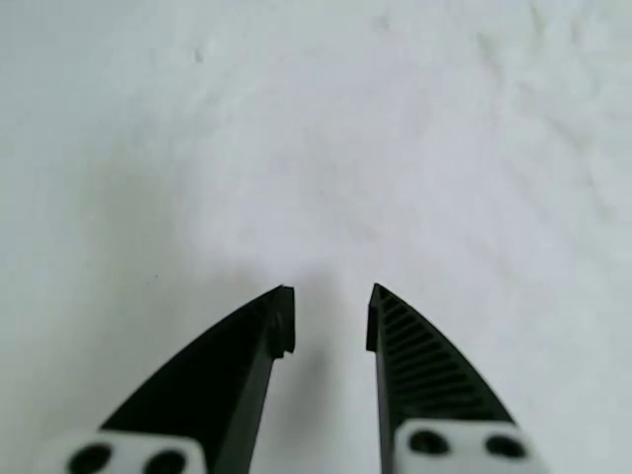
In this image, the depth of the spot at (525, 69) is roughly 6.2 in.
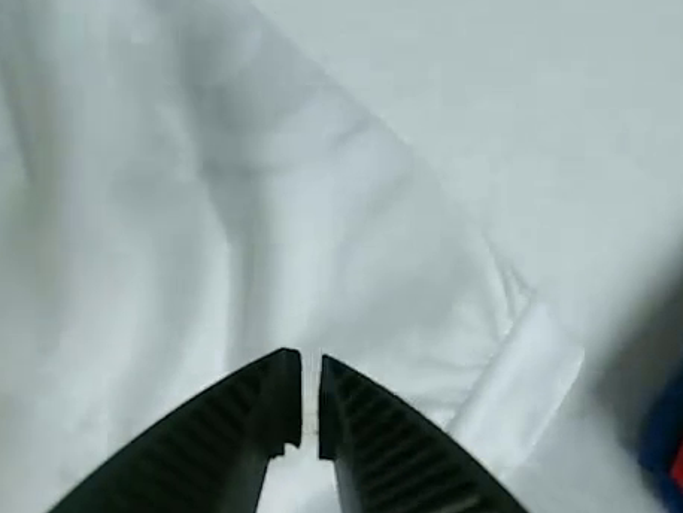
In this image, the depth of the spot at (0, 234) is roughly 8.1 in.
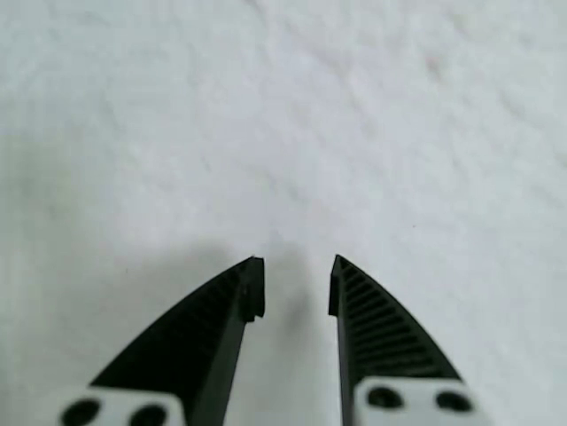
In this image, the depth of the spot at (538, 414) is roughly 6.8 in.
